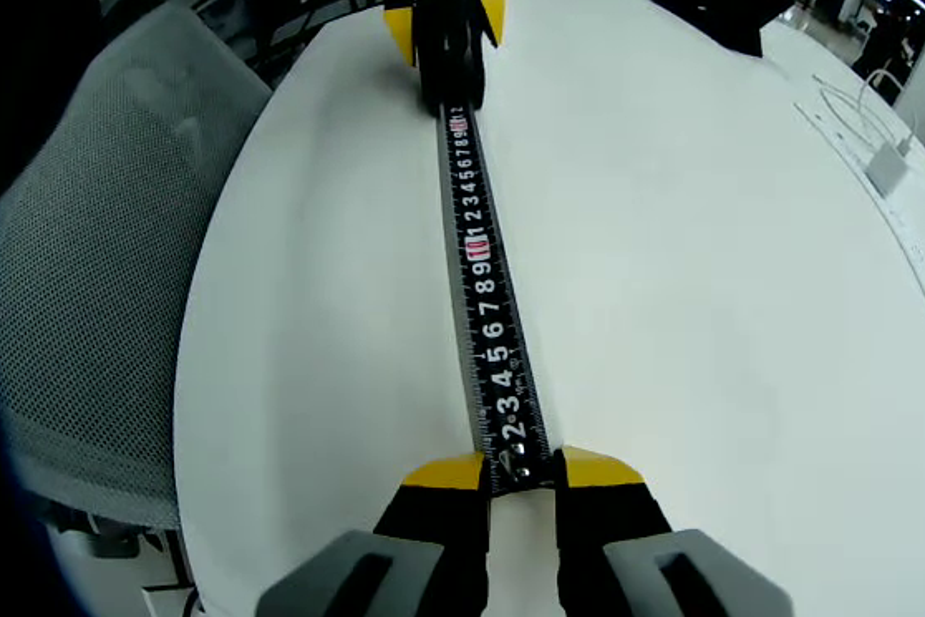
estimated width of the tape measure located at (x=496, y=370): 0.025 metres
